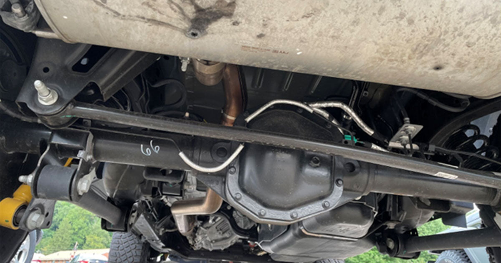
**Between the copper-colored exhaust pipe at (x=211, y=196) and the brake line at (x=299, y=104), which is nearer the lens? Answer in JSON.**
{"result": "brake line"}

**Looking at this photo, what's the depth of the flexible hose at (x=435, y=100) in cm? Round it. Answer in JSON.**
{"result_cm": 111}

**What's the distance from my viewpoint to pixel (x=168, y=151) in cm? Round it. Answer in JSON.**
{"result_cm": 112}

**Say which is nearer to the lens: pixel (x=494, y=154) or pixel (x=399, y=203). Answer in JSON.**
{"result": "pixel (x=494, y=154)"}

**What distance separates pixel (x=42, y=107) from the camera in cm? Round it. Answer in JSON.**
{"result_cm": 91}

